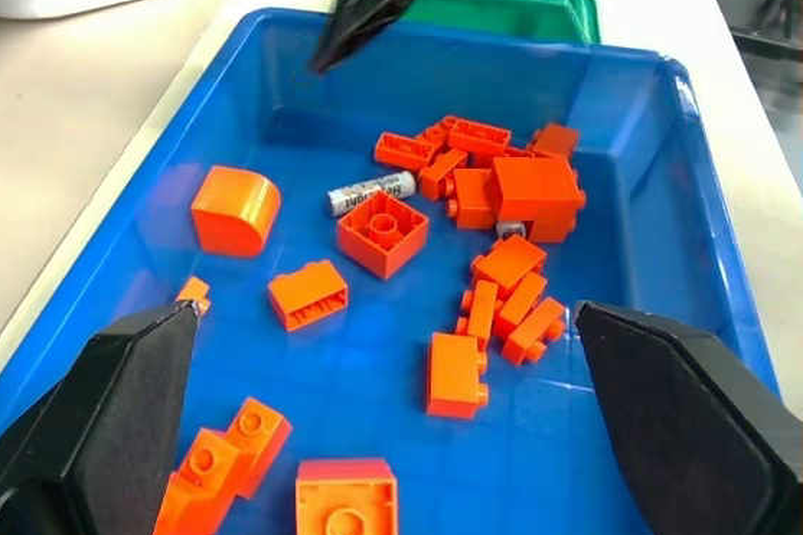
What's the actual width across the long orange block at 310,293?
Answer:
3.2 centimetres
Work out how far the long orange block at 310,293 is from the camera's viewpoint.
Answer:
24.0 centimetres
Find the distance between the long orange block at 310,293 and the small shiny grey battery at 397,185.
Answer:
7.8 centimetres
